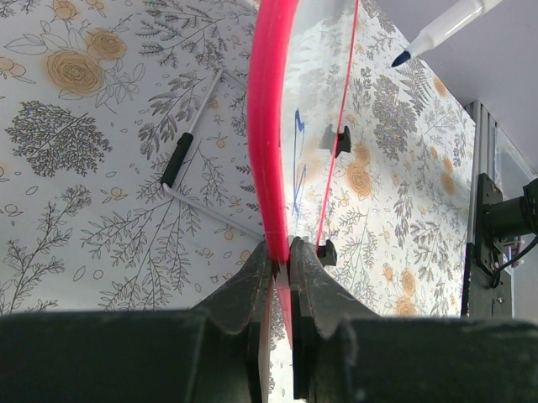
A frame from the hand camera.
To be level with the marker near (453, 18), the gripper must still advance 2.0 in.
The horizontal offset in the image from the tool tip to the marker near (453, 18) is 2.3 in to the right.
